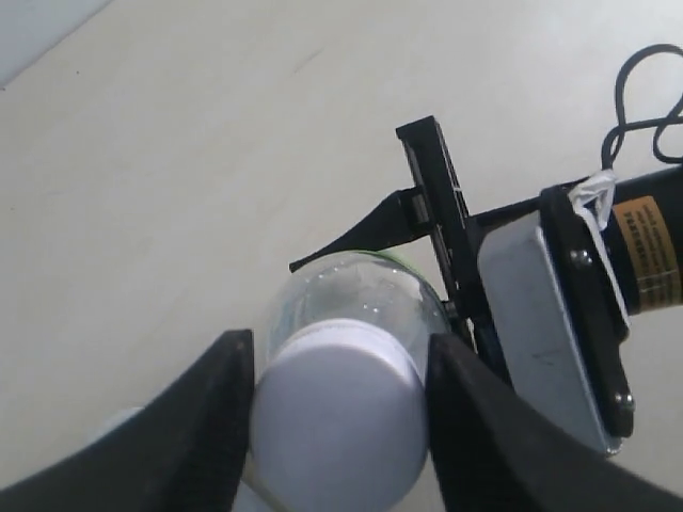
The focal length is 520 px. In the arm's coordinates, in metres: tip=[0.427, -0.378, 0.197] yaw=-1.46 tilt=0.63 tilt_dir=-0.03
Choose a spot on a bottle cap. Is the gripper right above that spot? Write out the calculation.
Bottle cap: at (342, 426)
Where the gripper would land: (305, 371)
Error right in the picture ≈ -0.005 m (as if seen from straight overhead; perspective puts the point's pixel right of the landing spot)
Error up in the picture ≈ -0.009 m
Picture right, in the arm's axes = (cos(yaw), sin(yaw)) = (cos(-1.46), sin(-1.46)) = (0.111, -0.994)
Picture up, in the arm's axes = (-sin(yaw), cos(yaw)) = (0.994, 0.111)
Move = error right × picture right + error up × picture up = -0.005 × (0.111, -0.994) + (-0.009) × (0.994, 0.111) = (-0.010, 0.004) m
Target = tip + move = (0.427, -0.378) + (-0.010, 0.004) = (0.417, -0.374) m
Distance to move = √((-0.010)² + 0.004²) = 0.011 m
Lined up (within 0.02 m)? 0.011 < 0.02, so yes
